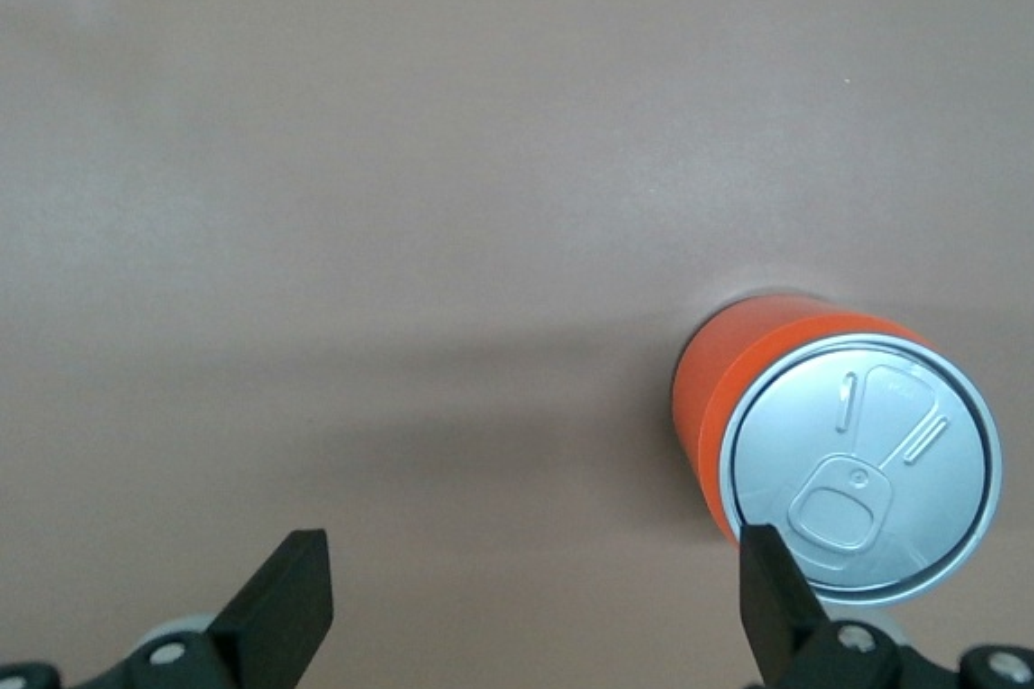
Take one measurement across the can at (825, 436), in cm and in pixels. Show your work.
Actual span ≈ 24.4 cm
Edges: (686, 346), (981, 538)
Apparent span = √((981 - 686)² + (538 - 346)²) = 352 px
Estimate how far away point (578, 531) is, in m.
0.625
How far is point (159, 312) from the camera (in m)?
0.627
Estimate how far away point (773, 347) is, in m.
0.427
